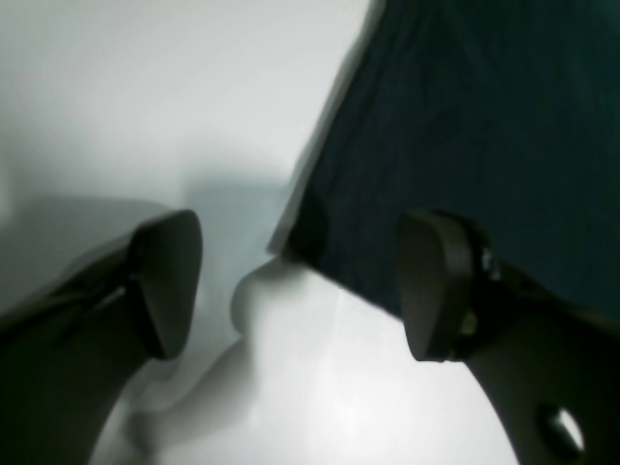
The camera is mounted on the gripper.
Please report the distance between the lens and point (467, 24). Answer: 21.3 cm
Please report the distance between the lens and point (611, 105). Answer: 26.6 cm
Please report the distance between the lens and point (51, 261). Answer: 10.7 cm
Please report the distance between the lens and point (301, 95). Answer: 15.1 cm
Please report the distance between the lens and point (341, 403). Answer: 14.1 cm
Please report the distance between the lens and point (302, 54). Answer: 15.4 cm
